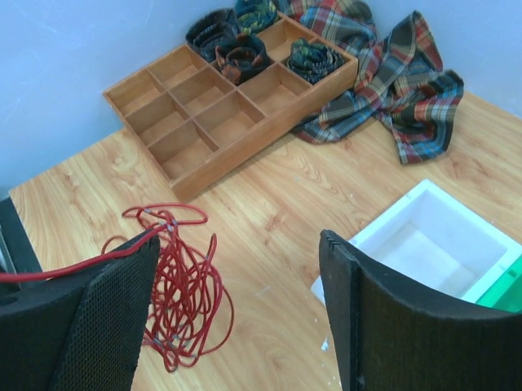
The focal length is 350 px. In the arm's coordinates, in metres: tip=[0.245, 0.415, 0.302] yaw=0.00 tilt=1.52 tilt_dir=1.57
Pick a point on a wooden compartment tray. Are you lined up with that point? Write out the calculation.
Wooden compartment tray: pixel (230, 98)
Spot straight below the gripper: (268, 373)
Offset right in the picture ≈ -0.048 m
Offset up in the picture ≈ 0.381 m
Picture right, in the arm's axes = (cos(yaw), sin(yaw)) = (cos(0.00), sin(0.00)) = (1.000, 0.000)
Picture up, in the arm's axes = (-sin(yaw), cos(yaw)) = (0.000, 1.000)
Move = offset right × picture right + offset up × picture up = -0.048 × (1.000, 0.000) + 0.381 × (0.000, 1.000) = (-0.048, 0.381) m
Goal = tip + move = (0.245, 0.415) + (-0.048, 0.381) = (0.197, 0.796) m
Length of the move = √((-0.048)² + 0.381²) = 0.384 m
Lined up (within 0.02 m)? 0.384 ≥ 0.02, so no
